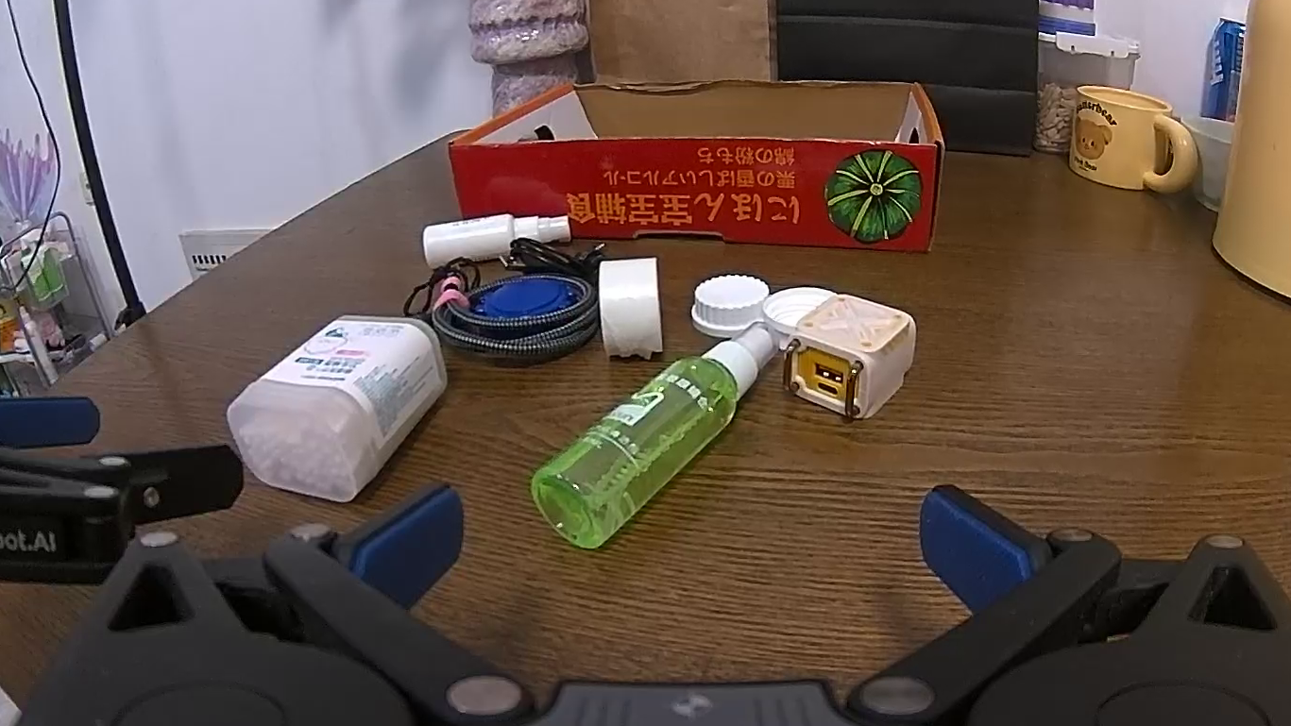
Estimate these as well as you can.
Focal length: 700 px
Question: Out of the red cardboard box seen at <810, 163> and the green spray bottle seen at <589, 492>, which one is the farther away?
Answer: red cardboard box

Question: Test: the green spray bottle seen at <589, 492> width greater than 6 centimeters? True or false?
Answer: false

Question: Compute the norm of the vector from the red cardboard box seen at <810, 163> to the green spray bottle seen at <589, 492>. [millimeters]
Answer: 267

